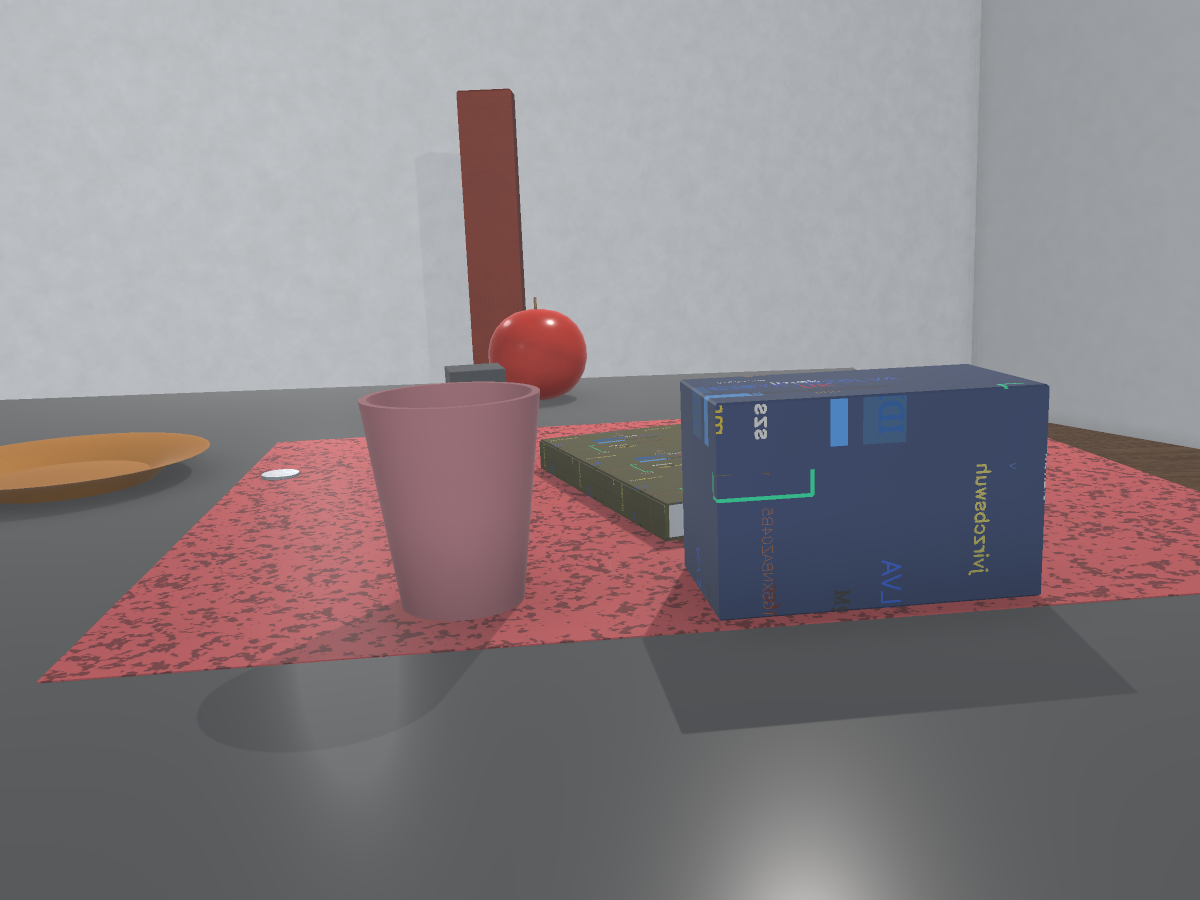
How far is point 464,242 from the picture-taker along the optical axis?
3318mm

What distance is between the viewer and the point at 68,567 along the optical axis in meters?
0.486

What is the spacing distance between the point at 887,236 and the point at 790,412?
12.619 feet

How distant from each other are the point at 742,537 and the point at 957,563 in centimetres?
8.1

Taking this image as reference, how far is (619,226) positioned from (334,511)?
307.0 centimetres

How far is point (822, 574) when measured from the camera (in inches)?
15.17

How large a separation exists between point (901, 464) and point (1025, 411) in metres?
0.048

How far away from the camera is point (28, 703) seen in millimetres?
340

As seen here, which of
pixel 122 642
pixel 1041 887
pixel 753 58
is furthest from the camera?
pixel 753 58

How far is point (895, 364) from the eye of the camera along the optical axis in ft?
13.507

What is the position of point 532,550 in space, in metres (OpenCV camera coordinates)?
(-0.030, 0.045, 0.481)

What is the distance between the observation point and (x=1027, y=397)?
381 millimetres

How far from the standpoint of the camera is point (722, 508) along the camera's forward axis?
1.235 ft

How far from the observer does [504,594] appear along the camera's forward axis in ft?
1.316

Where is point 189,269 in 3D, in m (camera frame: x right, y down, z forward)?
(-1.141, -0.502, 2.995)

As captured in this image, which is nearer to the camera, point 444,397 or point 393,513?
point 393,513

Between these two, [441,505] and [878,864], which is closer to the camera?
[878,864]
